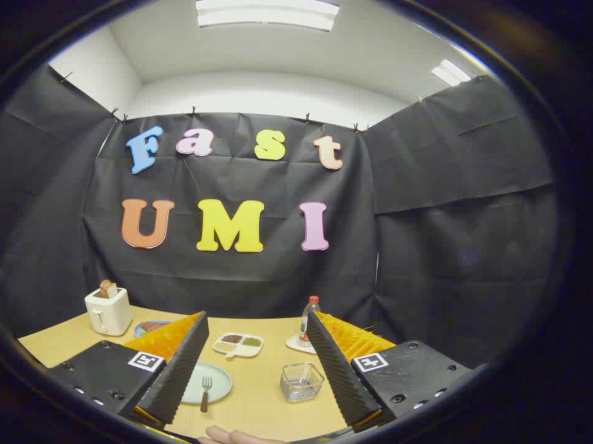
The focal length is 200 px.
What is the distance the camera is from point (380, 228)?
1.139 m

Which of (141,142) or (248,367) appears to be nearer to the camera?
(248,367)

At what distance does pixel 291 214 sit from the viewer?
110.5cm

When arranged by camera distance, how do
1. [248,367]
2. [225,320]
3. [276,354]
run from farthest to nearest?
[225,320] → [276,354] → [248,367]

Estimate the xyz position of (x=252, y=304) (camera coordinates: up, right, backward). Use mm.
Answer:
(-505, -222, -960)

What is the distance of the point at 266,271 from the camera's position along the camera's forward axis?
101.0 cm

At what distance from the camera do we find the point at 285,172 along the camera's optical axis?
3.747 ft

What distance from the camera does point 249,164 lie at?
3.516ft

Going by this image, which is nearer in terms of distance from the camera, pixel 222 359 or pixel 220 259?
pixel 222 359

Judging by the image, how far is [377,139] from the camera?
46.01 inches

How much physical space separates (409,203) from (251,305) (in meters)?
1.045

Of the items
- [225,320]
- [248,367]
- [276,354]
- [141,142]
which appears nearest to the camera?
[248,367]

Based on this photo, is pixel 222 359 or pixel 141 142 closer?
pixel 222 359

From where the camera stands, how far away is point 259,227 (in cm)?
104.4

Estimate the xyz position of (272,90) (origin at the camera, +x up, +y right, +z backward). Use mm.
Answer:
(1196, -135, -1227)

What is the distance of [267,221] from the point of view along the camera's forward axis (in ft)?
3.481

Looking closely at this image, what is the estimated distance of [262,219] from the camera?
1.055 m

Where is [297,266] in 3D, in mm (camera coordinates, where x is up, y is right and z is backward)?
(-278, 9, -1063)

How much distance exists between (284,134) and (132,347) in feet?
4.402

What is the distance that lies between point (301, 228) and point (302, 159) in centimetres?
48.9

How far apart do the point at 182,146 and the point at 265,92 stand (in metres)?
0.828

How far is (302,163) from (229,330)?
1.087 m

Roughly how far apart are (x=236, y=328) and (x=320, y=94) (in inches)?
75.67
